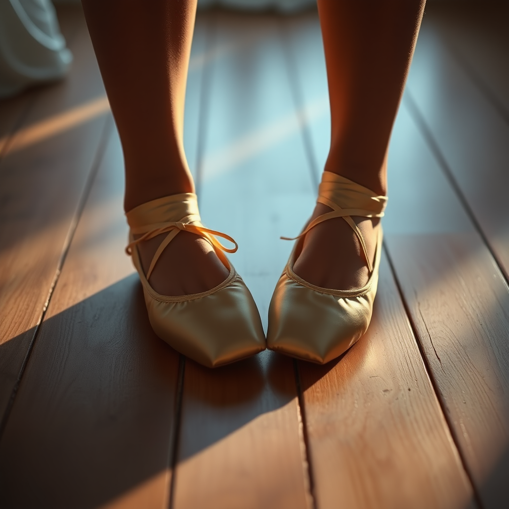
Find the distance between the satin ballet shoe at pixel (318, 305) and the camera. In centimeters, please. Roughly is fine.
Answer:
73
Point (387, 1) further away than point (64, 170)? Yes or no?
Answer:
No.
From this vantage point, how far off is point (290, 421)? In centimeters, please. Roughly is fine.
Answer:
68
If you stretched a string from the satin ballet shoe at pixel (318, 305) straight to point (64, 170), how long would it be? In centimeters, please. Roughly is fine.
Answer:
41
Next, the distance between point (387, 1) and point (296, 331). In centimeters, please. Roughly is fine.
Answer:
27
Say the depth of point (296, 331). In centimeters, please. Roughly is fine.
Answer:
71
